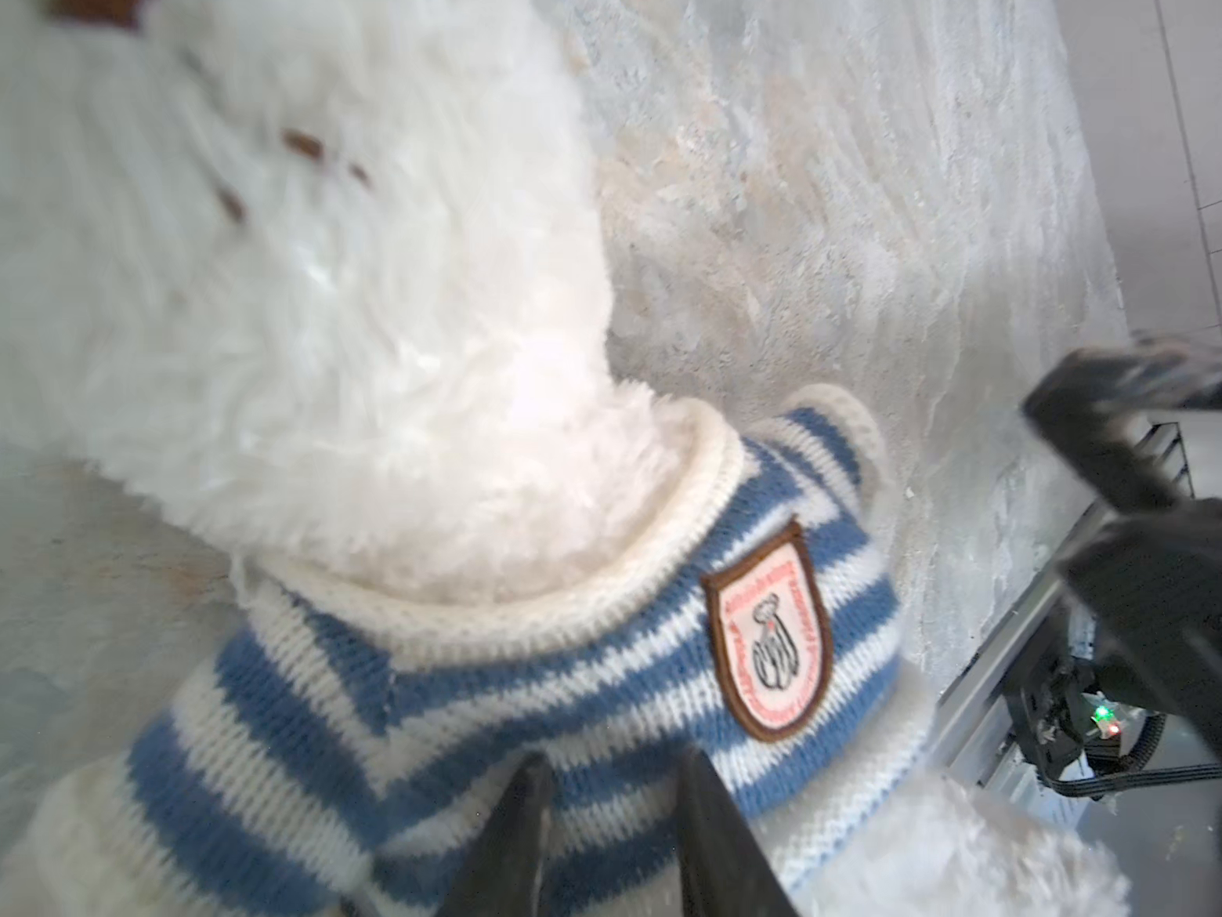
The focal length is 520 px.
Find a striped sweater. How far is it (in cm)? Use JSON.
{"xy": [312, 781], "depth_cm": 7.9}
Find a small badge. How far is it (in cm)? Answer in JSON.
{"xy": [771, 631], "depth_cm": 10.1}
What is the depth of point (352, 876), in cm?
8.4
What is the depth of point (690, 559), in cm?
9.6
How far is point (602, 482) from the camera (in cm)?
9.6
